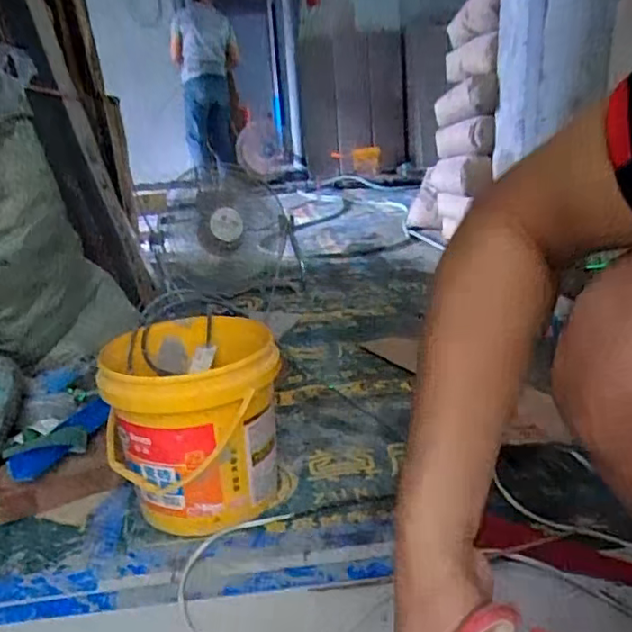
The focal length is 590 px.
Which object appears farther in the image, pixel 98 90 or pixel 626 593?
pixel 98 90

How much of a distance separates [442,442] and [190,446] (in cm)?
44.3

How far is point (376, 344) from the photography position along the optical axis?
143.7cm

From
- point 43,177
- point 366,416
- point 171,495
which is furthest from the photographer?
point 366,416

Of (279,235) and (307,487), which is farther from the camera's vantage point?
(279,235)

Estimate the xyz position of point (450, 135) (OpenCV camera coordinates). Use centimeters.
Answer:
(47.8, -64.0, 217.8)

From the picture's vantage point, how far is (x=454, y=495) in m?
0.359

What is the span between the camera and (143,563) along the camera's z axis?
2.423 ft

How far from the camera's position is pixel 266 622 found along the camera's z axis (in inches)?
24.71

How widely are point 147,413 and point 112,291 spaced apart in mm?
537

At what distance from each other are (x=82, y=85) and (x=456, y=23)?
1408 millimetres

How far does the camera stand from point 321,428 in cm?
104.4

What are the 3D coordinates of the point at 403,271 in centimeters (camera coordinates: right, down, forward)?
(31.9, -16.0, 218.8)

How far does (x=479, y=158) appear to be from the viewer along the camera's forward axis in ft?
7.392

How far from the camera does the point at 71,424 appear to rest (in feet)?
3.017

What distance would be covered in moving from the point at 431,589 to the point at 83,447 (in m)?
0.683

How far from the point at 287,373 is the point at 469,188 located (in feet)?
4.351

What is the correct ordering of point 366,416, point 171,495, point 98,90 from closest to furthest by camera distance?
1. point 171,495
2. point 366,416
3. point 98,90

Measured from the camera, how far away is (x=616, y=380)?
32.8cm

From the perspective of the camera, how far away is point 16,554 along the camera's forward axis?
2.493ft

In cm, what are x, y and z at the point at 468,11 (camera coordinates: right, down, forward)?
(58.0, -116.2, 237.2)

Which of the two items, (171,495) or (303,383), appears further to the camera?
(303,383)

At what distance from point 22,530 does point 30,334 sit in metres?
0.357
